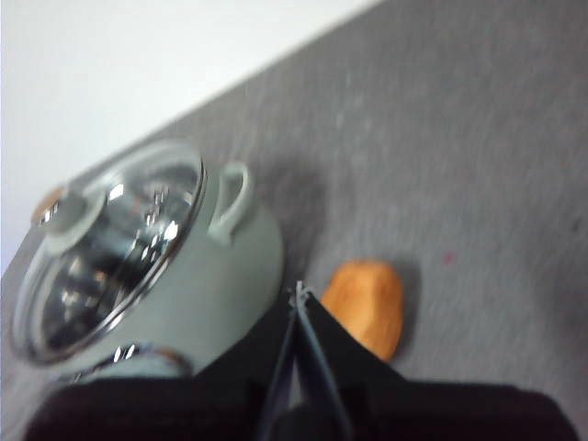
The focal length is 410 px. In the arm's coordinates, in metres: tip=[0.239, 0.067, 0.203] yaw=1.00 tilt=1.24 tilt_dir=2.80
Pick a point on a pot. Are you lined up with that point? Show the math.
Pot: at (156, 266)
Going straight down, the gripper lands: below the picture
Gap right in the picture ≈ -0.155 m
Gap up in the picture ≈ 0.114 m
Picture right, in the arm's axes = (cos(yaw), sin(yaw)) = (cos(1.00), sin(1.00)) = (0.540, 0.841)
Picture up, in the arm's axes = (-sin(yaw), cos(yaw)) = (-0.841, 0.540)
Move = gap right × picture right + gap up × picture up = -0.155 × (0.540, 0.841) + 0.114 × (-0.841, 0.540) = (-0.180, -0.069) m
Target = tip + move = (0.239, 0.067) + (-0.180, -0.069) = (0.059, -0.002) m
Length of the move = √((-0.180)² + (-0.069)²) = 0.193 m
Lined up (within 0.02 m)? 0.193 ≥ 0.02, so no
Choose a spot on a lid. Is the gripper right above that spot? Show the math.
Lid: at (83, 284)
Going straight down, the gripper lands: below the picture
Gap right in the picture ≈ -0.309 m
Gap up in the picture ≈ 0.178 m
Picture right, in the arm's axes = (cos(yaw), sin(yaw)) = (cos(1.00), sin(1.00)) = (0.540, 0.841)
Picture up, in the arm's axes = (-sin(yaw), cos(yaw)) = (-0.841, 0.540)
Move = gap right × picture right + gap up × picture up = -0.309 × (0.540, 0.841) + 0.178 × (-0.841, 0.540) = (-0.317, -0.164) m
Target = tip + move = (0.239, 0.067) + (-0.317, -0.164) = (-0.078, -0.097) m
Length of the move = √((-0.317)² + (-0.164)²) = 0.357 m
Lined up (within 0.02 m)? 0.357 ≥ 0.02, so no
